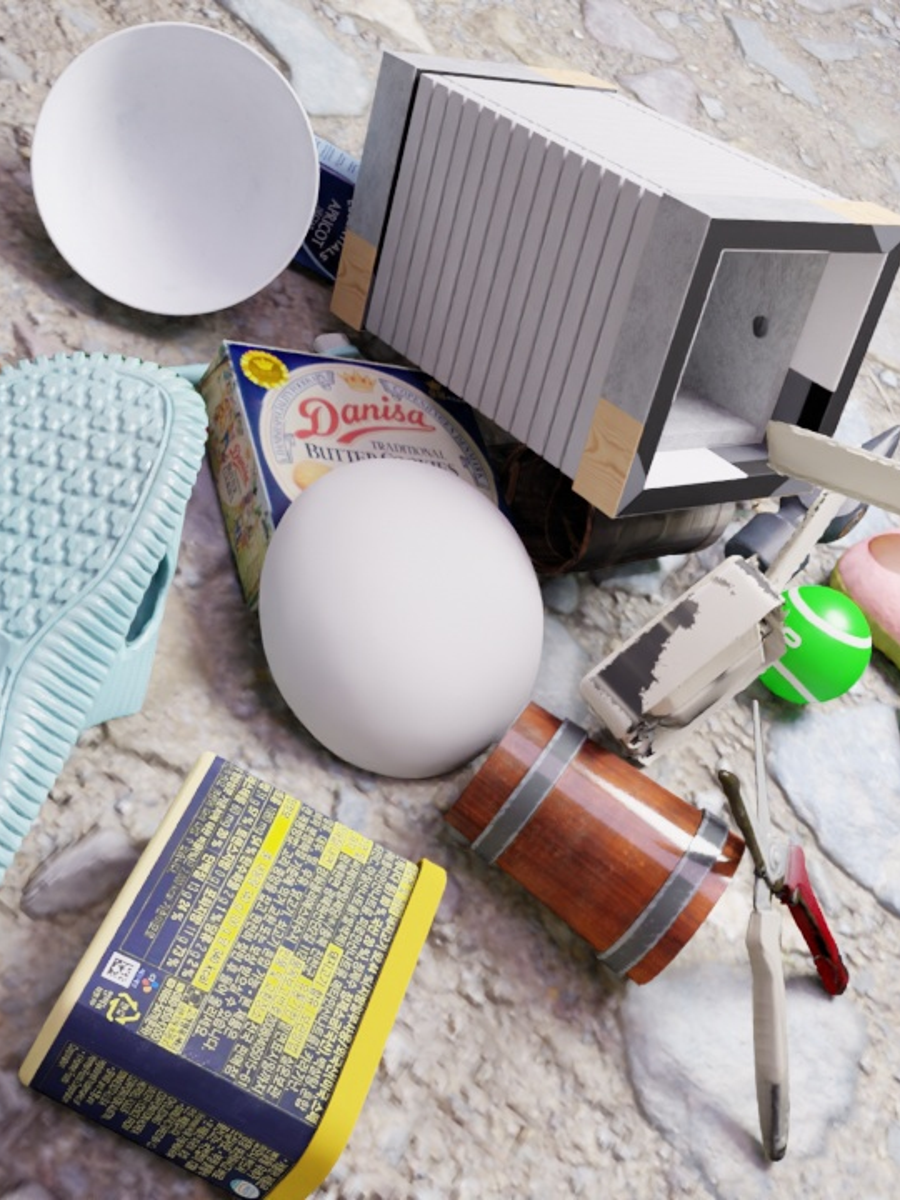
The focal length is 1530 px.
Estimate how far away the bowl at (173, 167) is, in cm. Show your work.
Edges: (173, 22), (173, 315)
Physical size ≈ 15.5 cm
Size in pixels = 315 - 22 = 293 px
Distance = focal length * physical size / size in pixels = 1530 * 15.5 / 293 = 80.9 cm
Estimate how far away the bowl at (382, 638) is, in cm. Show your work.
Edges: (402, 460), (402, 780)
Physical size ≈ 14.5 cm
Size in pixels = 780 - 460 = 320 px
Distance = focal length * physical size / size in pixels = 1530 * 14.5 / 320 = 69.3 cm
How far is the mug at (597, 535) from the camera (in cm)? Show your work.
Edges: (490, 452), (731, 522)
Physical size ≈ 13.8 cm
Size in pixels = sqrt((731 - 490)^2 + (522 - 452)^2) = 251 px
Distance = focal length * physical size / size in pixels = 1530 * 13.8 / 251 = 84.1 cm
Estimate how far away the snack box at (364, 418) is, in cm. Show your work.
Edges: (219, 505), (473, 416)
Physical size ≈ 13.6 cm
Size in pixels = sqrt((473 - 219)^2 + (505 - 416)^2) = 269 px
Distance = focal length * physical size / size in pixels = 1530 * 13.6 / 269 = 77.4 cm
